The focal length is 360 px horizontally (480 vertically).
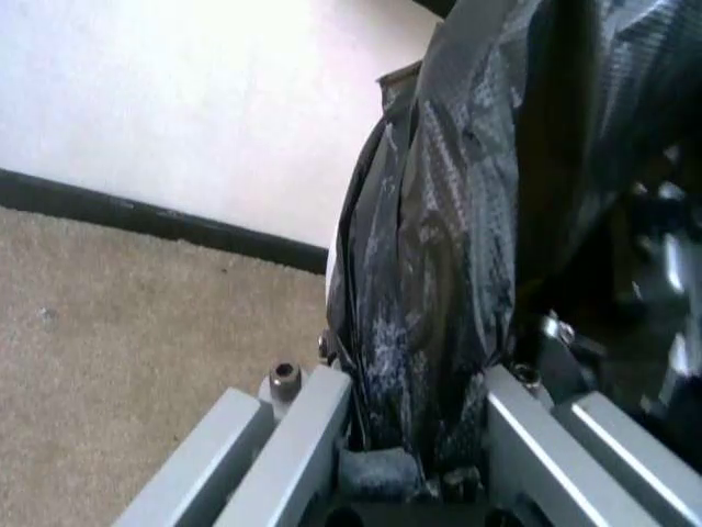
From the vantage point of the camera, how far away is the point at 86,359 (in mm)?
480

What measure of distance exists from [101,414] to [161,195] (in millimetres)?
249

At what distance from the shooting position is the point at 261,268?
645mm

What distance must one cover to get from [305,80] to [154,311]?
1.140 feet

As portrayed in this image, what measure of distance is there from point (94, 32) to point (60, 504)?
406 millimetres

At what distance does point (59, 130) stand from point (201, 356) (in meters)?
0.298

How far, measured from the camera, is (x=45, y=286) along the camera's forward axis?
19.73 inches

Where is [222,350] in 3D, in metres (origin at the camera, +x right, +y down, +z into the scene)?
(-0.200, 0.097, 0.556)

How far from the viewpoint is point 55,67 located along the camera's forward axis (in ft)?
1.367

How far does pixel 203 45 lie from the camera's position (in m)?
0.410

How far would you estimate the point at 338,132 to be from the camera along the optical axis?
19.46 inches

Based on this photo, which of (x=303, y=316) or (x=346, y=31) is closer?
(x=346, y=31)

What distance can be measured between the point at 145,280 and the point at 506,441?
23.63 inches

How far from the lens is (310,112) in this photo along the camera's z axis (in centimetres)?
47.4

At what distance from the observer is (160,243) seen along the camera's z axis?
1.949 ft

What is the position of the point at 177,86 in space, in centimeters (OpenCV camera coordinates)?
(-21.6, -17.0, 44.0)

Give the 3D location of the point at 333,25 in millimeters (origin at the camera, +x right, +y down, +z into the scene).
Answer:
(-18, -207, 403)

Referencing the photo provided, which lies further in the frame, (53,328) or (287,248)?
(287,248)

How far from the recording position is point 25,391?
1.445ft

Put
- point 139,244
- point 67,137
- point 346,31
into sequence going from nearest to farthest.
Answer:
point 346,31 → point 67,137 → point 139,244

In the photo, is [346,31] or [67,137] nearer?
[346,31]

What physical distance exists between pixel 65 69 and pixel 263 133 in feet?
0.775

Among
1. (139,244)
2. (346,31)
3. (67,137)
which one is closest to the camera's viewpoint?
(346,31)
